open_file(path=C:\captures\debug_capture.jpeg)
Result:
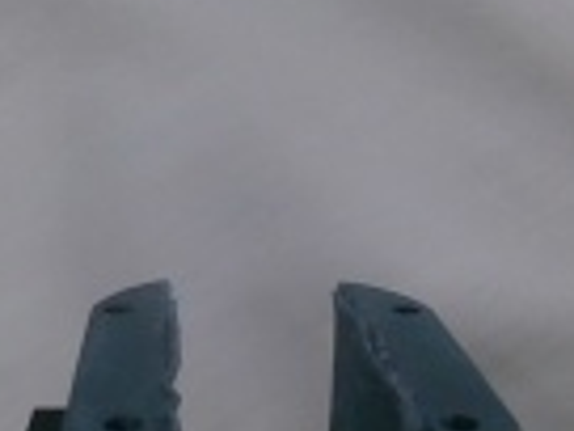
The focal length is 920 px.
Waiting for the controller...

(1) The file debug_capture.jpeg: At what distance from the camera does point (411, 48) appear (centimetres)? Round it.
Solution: 22cm
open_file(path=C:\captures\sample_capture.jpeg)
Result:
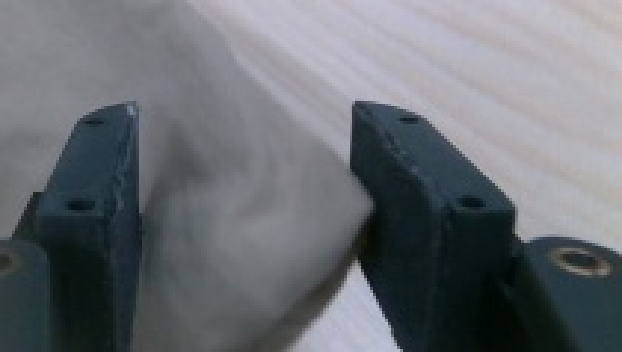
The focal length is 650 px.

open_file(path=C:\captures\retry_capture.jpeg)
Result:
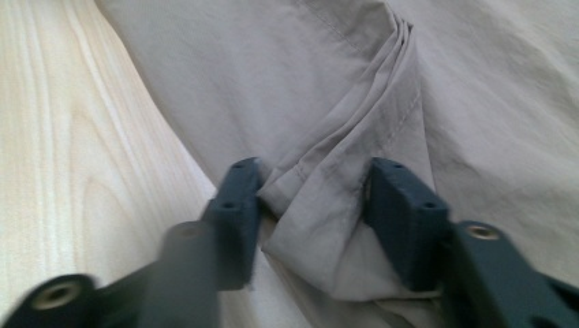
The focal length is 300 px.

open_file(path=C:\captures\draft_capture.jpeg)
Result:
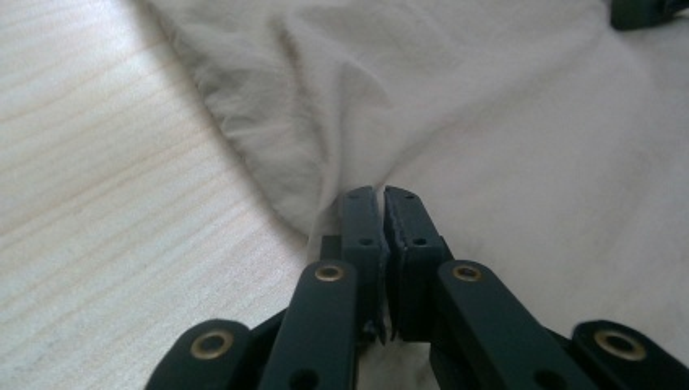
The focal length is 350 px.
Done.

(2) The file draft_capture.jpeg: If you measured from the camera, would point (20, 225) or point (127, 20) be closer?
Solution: Point (20, 225)
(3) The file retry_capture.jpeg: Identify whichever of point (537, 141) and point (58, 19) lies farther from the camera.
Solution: Point (58, 19)
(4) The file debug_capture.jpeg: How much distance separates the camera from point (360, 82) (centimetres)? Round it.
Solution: 21cm
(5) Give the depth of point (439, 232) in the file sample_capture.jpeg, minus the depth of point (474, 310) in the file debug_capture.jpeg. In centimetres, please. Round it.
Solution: -10cm
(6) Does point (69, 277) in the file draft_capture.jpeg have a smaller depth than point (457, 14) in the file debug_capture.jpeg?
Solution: Yes
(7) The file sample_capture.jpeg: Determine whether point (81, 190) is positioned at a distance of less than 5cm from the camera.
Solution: No
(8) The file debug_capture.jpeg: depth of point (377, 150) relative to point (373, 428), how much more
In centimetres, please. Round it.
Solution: 11cm
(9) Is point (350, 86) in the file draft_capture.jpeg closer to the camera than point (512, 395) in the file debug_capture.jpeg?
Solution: Yes
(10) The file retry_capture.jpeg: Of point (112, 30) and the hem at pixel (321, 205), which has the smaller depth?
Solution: The hem at pixel (321, 205)
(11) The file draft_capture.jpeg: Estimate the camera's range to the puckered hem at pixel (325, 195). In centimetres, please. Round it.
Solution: 10cm
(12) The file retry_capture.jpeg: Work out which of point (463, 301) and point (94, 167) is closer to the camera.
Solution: Point (463, 301)
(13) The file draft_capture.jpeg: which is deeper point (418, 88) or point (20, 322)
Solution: Point (418, 88)
